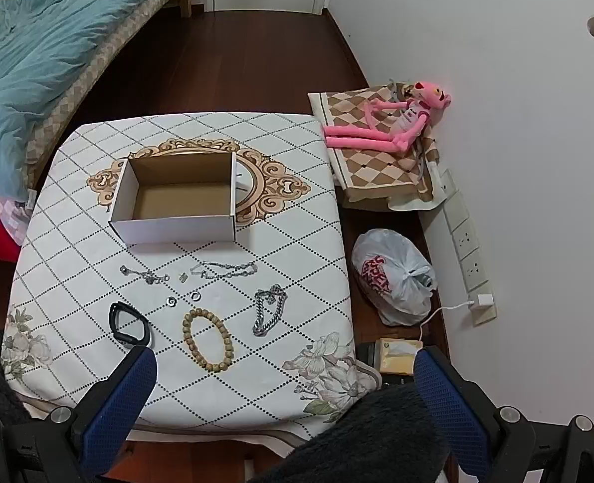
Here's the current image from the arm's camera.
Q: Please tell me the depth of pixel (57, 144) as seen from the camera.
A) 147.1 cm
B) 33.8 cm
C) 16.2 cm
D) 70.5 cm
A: D
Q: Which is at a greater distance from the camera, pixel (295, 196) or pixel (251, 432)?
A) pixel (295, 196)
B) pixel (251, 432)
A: A
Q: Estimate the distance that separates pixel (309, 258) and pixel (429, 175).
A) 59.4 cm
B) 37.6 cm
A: A
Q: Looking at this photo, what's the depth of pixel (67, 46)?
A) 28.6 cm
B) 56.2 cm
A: B
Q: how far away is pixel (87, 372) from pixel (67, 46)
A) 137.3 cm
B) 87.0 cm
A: B
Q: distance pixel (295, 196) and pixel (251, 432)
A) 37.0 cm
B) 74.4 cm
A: A
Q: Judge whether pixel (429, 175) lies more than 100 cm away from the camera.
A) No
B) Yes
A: A
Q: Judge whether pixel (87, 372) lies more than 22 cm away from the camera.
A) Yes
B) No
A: A
